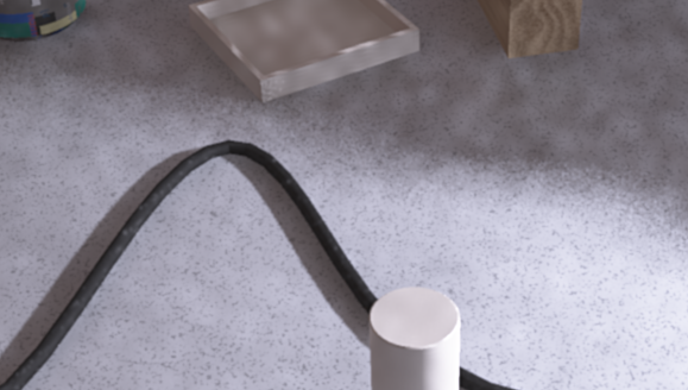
3D dist the spot at (675, 387) to the tray @ (302, 30) - 304 mm.
dist the spot at (269, 61) to the spot at (382, 256) - 164 mm.
range to the tray @ (302, 30) - 744 mm.
